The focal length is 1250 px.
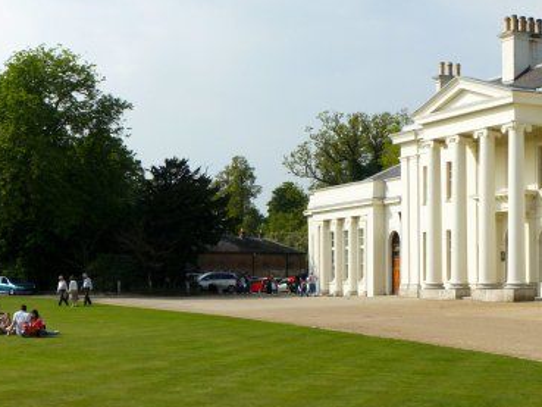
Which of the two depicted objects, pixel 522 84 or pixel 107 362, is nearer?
pixel 107 362

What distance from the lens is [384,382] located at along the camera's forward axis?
1897 cm

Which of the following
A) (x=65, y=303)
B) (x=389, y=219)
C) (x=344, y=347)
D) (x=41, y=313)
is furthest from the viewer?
(x=389, y=219)

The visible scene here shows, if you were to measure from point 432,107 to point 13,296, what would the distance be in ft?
78.6

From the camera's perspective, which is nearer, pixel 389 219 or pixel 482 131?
pixel 482 131

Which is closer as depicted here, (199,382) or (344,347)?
(199,382)

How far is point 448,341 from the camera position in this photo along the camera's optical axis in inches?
1166

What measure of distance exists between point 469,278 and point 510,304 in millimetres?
7755

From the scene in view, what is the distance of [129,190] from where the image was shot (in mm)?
75767

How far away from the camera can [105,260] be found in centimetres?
7008

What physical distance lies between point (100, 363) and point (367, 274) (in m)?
46.0

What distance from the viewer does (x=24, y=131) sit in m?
68.5

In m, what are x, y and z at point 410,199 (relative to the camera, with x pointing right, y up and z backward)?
(6.67, 0.21, -61.88)

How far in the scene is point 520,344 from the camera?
93.9 feet

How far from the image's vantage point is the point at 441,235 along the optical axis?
58979mm

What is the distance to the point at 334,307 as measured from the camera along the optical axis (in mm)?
48533

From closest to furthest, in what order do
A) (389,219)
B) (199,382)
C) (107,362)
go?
(199,382) < (107,362) < (389,219)

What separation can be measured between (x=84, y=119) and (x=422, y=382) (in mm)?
55833

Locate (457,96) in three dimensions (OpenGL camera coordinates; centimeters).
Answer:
(812, 472, -5644)

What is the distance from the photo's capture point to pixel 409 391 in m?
17.8

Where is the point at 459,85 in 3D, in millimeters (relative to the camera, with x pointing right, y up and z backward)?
(8111, 5125, -55969)

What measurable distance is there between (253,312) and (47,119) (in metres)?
29.7

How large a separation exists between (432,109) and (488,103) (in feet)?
16.6
